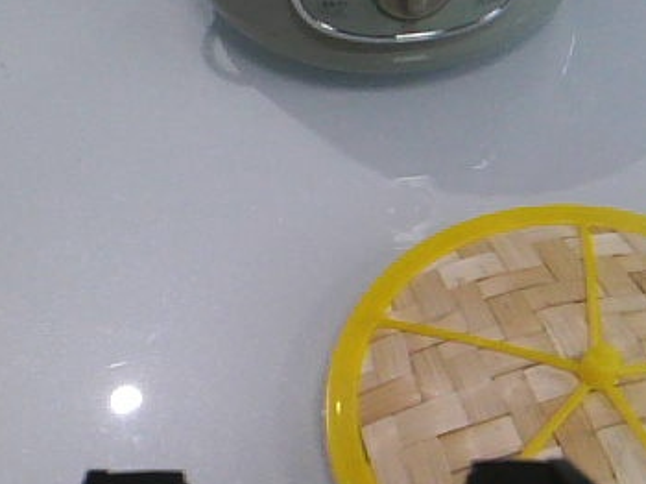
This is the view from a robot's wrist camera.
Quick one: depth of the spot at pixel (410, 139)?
0.51 m
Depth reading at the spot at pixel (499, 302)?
0.40 m
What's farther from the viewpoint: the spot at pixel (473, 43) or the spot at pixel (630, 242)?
the spot at pixel (473, 43)
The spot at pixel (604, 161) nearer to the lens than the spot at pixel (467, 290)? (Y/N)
N
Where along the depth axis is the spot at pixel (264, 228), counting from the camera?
0.48 m
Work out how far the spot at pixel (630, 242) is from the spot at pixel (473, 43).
0.14 m
